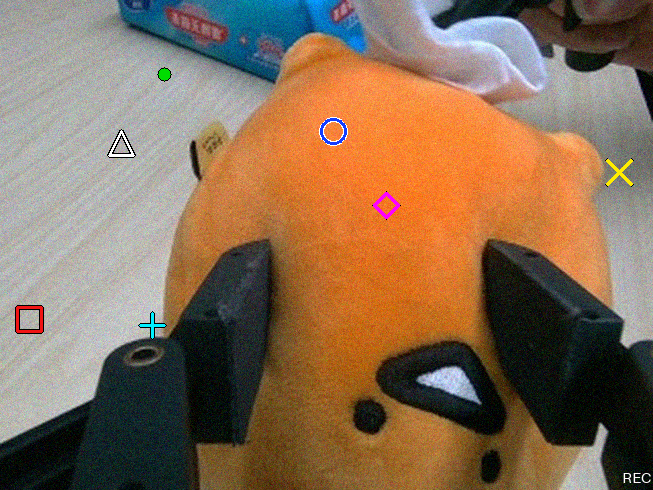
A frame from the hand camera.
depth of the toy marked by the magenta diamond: 3.5 in
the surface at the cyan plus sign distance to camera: 7.1 in
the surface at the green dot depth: 12.7 in
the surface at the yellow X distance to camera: 10.8 in
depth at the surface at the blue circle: 3.8 in
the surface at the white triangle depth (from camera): 10.3 in
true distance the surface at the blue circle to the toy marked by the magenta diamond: 0.8 in
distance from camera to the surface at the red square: 7.0 in
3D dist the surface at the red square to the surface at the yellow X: 12.9 in
